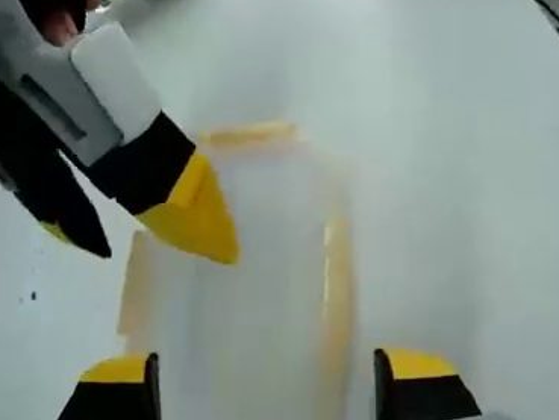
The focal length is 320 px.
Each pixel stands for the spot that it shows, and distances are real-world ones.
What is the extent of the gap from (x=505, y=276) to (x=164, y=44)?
47.5 cm

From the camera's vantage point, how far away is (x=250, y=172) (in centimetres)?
25.8

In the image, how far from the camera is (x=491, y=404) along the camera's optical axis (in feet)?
0.454

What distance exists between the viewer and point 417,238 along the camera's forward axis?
197 millimetres

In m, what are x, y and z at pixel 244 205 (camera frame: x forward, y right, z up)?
(0.246, -0.027, 0.003)

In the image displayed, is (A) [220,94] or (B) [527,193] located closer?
(B) [527,193]

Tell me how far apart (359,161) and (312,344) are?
133 mm

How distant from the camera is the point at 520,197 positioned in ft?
0.592

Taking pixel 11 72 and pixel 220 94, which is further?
pixel 220 94

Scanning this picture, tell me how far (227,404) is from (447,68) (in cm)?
31.9

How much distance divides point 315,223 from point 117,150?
0.522 ft

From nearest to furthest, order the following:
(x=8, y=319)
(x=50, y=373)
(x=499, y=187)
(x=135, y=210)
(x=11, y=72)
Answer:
(x=11, y=72) < (x=135, y=210) < (x=499, y=187) < (x=50, y=373) < (x=8, y=319)

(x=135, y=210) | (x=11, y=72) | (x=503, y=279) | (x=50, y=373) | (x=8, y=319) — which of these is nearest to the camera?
(x=11, y=72)

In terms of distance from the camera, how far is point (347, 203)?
221mm

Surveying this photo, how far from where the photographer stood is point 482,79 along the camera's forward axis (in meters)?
0.223

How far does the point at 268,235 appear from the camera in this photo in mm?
230

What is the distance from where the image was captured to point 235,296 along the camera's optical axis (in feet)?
0.720

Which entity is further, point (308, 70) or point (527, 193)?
point (308, 70)

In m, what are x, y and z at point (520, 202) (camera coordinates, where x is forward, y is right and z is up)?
(0.179, 0.169, 0.005)

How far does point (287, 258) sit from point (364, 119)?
0.411 feet

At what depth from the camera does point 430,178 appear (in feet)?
0.684

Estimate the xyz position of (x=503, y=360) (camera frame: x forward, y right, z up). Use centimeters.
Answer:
(14.7, 13.9, -9.3)

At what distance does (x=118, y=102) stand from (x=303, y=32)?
0.976 ft
